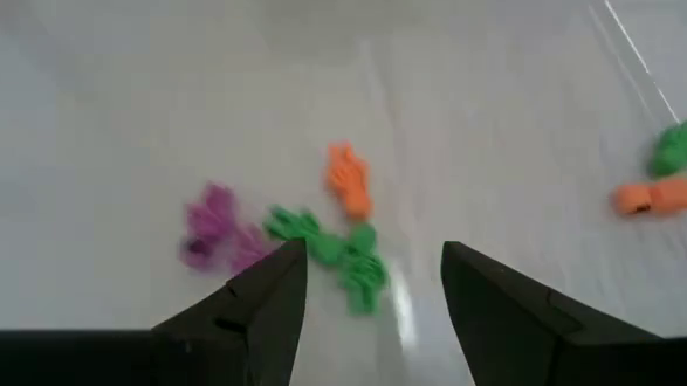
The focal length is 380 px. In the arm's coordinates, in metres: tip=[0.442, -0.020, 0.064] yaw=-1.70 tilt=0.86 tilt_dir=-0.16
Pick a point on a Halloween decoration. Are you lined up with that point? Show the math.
Halloween decoration: pixel (331, 239)
Where the gripper would land if it went straight down: (360, 295)
Offset right in the image ≈ -0.012 m
Offset up in the image ≈ 0.023 m
Image right, in the arm's axes = (cos(yaw), sin(yaw)) = (cos(-1.70), sin(-1.70)) = (-0.129, -0.992)
Image up, in the arm's axes = (-sin(yaw), cos(yaw)) = (0.992, -0.129)
Move = offset right × image right + offset up × image up = -0.012 × (-0.129, -0.992) + 0.023 × (0.992, -0.129) = (0.024, 0.009) m
Goal = tip + move = (0.442, -0.020) + (0.024, 0.009) = (0.466, -0.011) m
Length of the move = √(0.024² + 0.009²) = 0.026 m
Lined up (within 0.02 m)? 0.026 ≥ 0.02, so no
